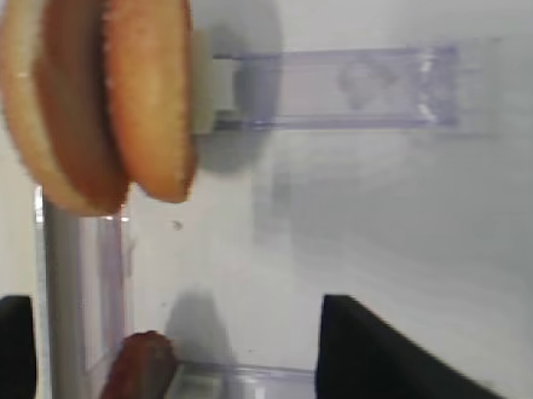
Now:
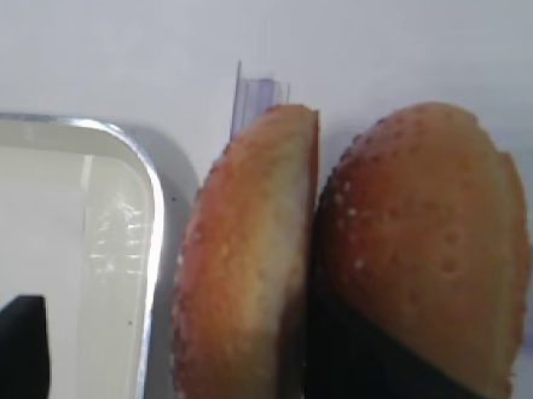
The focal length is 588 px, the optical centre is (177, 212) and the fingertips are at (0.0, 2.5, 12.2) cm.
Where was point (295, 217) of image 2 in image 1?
[36, 5]
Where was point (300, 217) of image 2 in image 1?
[39, 5]
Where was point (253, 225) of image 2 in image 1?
[15, 15]
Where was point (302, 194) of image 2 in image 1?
out of view
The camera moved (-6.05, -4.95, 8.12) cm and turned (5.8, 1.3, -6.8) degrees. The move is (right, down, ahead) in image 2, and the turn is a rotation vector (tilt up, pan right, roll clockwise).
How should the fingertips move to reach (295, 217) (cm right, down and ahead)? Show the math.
Same point in image 1: (36, 5)
Lens distortion: small
With the camera's turn undone = (36, 5) rotated by (-5.8, -1.3, 6.8) degrees = (48, 53)
Parallax in x = 48 - 295 = -247 px
Pixels from centre = 48 - 177 = -129 px
Depth = (focal length * move right - pixels from centre * move ahead) / parallax = (588 * (-6.05) - (-129) * 8.12) / (-247) = (-3557.4 - (-1047.48)) / (-247) = -2509.92 / (-247) = 10.2 cm
Right of the camera = (x - centre x) * depth / focal length = (295 - 177) * 10.2 / 588 = 2.0 cm
Down from the camera = (y - centre y) * depth / focal length = (217 - 212) * 10.2 / 588 = 0.1 cm
From the fingertips = (right, down, depth) - fingertips = (2.0, 0.1, 10.2) - (0.0, 2.5, 12.2) = (2.0, -2.4, -2.0) cm
Between the fingers? no
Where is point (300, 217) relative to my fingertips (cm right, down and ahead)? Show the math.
Same point in image 1: (39, 5)
Lens distortion: small
With the camera's turn undone = (39, 5) rotated by (-5.8, -1.3, 6.8) degrees = (51, 54)
Parallax in x = 51 - 300 = -249 px
Pixels from centre = 51 - 177 = -126 px
Depth = (focal length * move right - pixels from centre * move ahead) / parallax = (588 * (-6.05) - (-126) * 8.12) / (-249) = (-3557.4 - (-1023.12)) / (-249) = -2534.28 / (-249) = 10.2 cm
Right of the camera = (x - centre x) * depth / focal length = (300 - 177) * 10.2 / 588 = 2.1 cm
Down from the camera = (y - centre y) * depth / focal length = (217 - 212) * 10.2 / 588 = 0.1 cm
From the fingertips = (right, down, depth) - fingertips = (2.1, 0.1, 10.2) - (0.0, 2.5, 12.2) = (2.1, -2.4, -2.0) cm
Between the fingers? no
